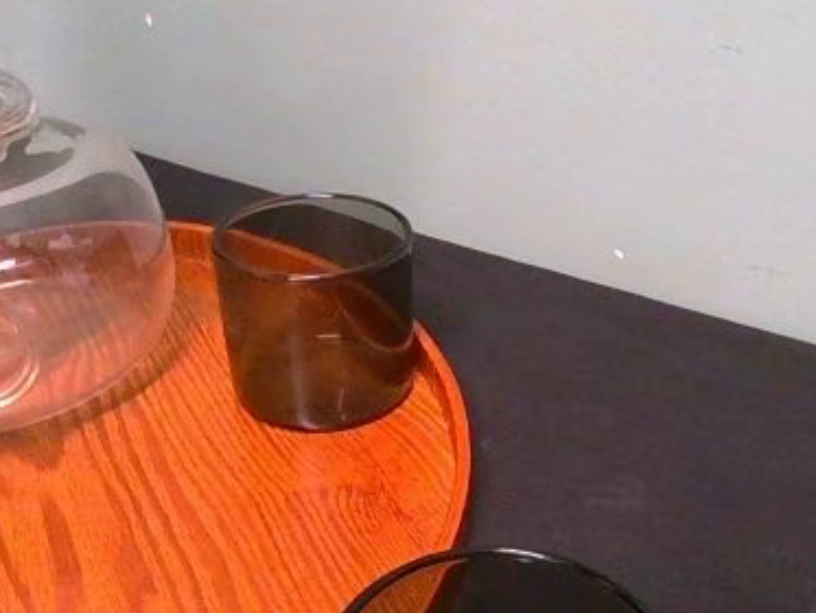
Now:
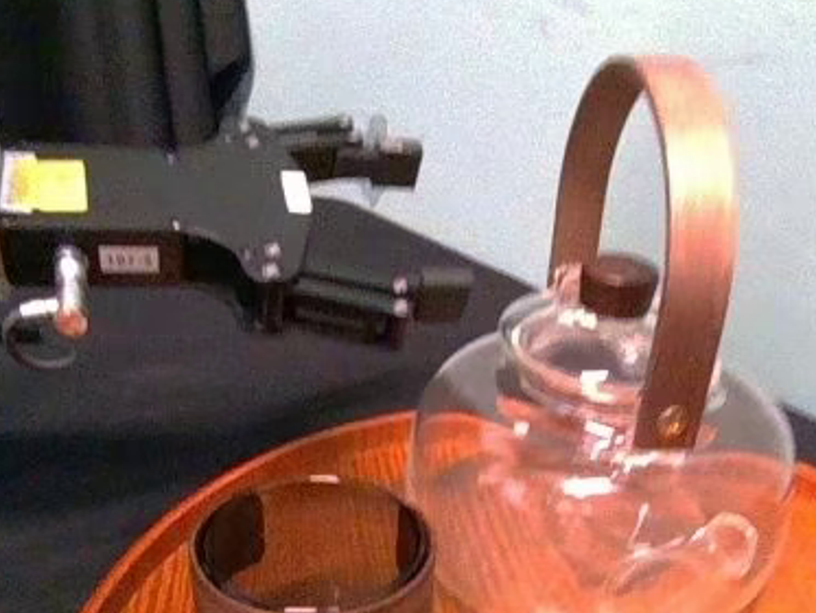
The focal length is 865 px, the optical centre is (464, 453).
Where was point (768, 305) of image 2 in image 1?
[230, 92]
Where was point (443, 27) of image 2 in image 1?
out of view
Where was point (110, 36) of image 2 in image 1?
out of view
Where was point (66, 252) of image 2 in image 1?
out of view
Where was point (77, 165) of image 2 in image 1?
out of view
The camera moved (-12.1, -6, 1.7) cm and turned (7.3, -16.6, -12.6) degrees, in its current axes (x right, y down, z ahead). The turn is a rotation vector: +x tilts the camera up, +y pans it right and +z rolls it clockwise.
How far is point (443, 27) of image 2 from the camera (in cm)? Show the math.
Match in image 1: out of view, so can't triangulate
Estimated depth ≈ 63.9 cm
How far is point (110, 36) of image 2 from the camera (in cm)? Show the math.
Match in image 1: out of view, so can't triangulate
Estimated depth ≈ 83.9 cm
